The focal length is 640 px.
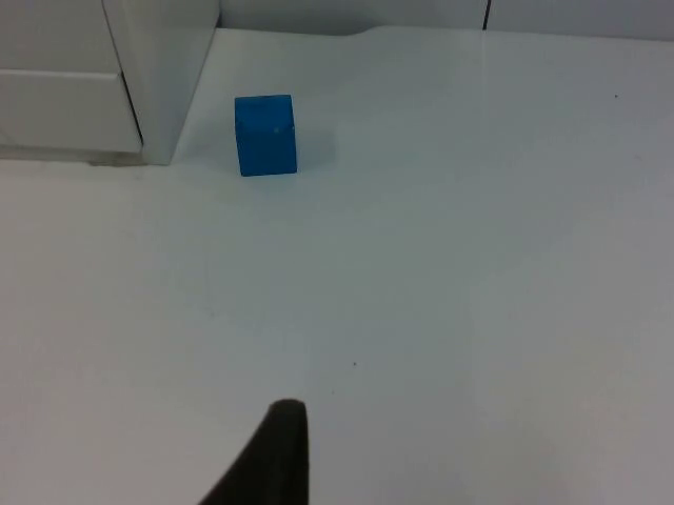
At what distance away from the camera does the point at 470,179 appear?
565 millimetres

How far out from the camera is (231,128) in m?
0.610

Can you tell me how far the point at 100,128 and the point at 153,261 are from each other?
0.124m

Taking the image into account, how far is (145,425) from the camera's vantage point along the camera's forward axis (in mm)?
408

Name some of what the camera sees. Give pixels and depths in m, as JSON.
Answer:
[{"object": "blue block", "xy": [265, 136], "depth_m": 0.528}]

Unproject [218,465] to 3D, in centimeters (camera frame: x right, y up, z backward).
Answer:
(-7.1, -11.8, -39.2)

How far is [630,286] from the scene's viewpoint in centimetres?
48.7

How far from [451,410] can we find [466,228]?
16.9 cm

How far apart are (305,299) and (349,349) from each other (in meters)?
0.055

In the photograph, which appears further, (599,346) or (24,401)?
(599,346)

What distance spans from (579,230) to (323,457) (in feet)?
0.932

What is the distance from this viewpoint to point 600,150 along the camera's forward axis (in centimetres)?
59.2

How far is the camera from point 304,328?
459mm

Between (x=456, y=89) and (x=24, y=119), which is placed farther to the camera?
(x=456, y=89)

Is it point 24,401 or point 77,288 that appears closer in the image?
point 24,401

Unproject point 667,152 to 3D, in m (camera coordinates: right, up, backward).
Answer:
(0.303, 0.109, -0.592)

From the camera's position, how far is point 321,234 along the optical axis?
1.709ft

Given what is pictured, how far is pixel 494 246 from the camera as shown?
51.3 cm
